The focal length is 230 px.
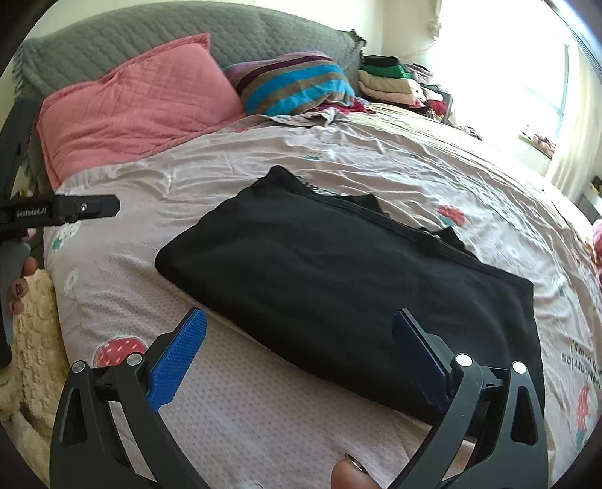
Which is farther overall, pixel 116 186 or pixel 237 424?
pixel 116 186

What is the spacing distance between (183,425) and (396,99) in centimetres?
197.0

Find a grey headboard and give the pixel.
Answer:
(150,34)

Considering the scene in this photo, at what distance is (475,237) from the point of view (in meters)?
0.297

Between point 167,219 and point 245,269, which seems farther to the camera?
point 167,219

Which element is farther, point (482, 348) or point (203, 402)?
point (482, 348)

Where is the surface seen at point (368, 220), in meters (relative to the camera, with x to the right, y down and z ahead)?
(0.088, -0.033, 0.283)

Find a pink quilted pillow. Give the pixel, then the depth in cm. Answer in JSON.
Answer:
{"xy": [131, 101], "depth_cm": 42.6}

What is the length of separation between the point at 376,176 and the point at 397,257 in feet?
0.654

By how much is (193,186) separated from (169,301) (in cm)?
22.4

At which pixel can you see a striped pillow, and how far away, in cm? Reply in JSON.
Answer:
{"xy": [301, 82], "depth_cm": 67.4}

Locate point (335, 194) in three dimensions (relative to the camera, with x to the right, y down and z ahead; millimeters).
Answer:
(56, -82, 349)

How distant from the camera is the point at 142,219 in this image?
0.905ft

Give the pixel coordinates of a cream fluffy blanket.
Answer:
[29,338]

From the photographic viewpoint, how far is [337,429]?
4.72 inches

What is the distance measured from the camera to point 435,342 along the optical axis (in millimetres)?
78

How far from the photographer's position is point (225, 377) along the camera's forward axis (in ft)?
0.470

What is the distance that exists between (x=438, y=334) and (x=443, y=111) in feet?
7.789

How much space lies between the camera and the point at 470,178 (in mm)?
467

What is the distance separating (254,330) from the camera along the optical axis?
0.166 m

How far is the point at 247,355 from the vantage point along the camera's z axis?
159 mm
